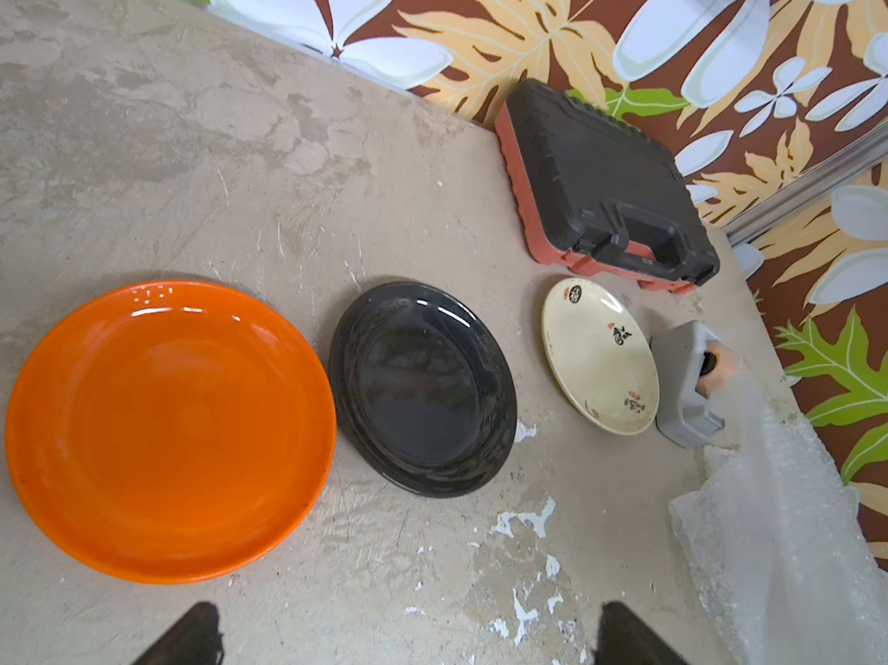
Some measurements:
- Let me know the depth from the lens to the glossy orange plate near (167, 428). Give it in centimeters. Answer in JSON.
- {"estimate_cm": 23.0}
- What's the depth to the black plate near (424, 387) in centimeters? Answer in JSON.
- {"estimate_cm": 31.5}
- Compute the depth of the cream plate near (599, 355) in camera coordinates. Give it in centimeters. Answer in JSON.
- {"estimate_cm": 44.1}
